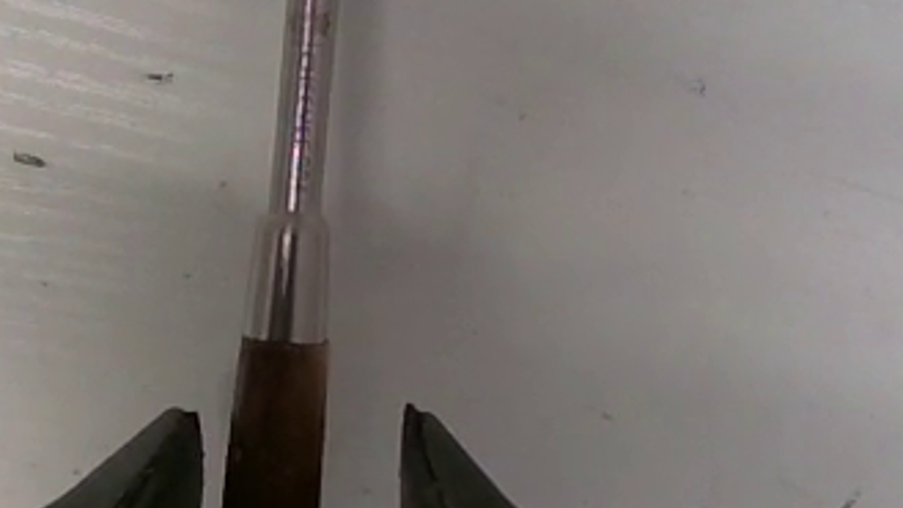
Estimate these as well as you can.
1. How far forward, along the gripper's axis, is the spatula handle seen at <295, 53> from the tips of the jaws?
3.6 centimeters
